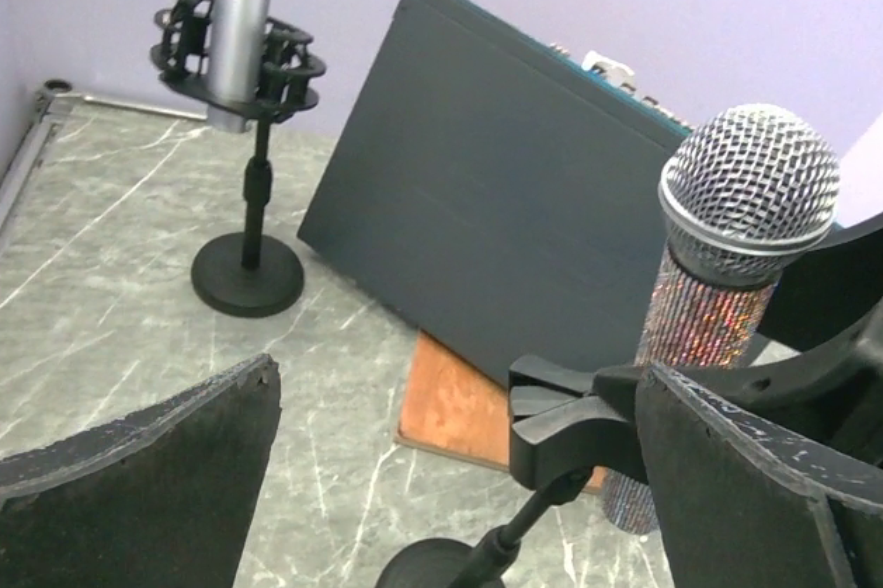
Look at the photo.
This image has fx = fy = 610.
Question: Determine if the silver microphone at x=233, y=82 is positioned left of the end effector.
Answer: Yes.

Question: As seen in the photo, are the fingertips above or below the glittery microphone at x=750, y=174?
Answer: Below.

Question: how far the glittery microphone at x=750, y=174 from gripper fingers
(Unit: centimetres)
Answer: 9.9 centimetres.

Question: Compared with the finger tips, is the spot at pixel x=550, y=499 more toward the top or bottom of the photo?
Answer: Bottom.

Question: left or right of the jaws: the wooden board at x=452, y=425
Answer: Left.

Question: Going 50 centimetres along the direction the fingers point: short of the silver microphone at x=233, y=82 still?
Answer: No.

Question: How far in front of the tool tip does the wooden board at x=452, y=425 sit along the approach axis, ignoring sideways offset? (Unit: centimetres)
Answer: 18.8 centimetres.

